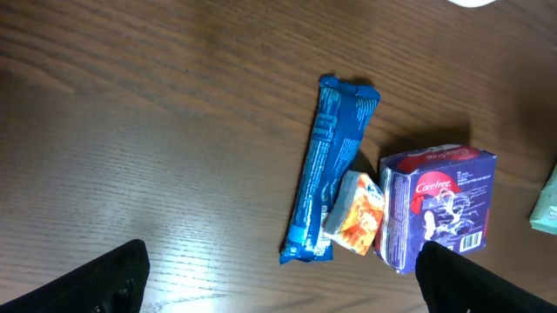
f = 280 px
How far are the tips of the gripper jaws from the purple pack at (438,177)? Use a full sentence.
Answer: Right now, the purple pack at (438,177) is 0.243 m from the gripper tips.
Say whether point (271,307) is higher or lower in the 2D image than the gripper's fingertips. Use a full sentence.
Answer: In the 2D image, point (271,307) appears lower than the gripper's fingertips.
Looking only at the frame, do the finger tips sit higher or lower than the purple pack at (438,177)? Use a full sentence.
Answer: In the frame, the finger tips appear lower than the purple pack at (438,177).
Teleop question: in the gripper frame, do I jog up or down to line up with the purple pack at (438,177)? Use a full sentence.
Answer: In the gripper's own frame, pointing straight at the purple pack at (438,177) requires the gripper to move down.
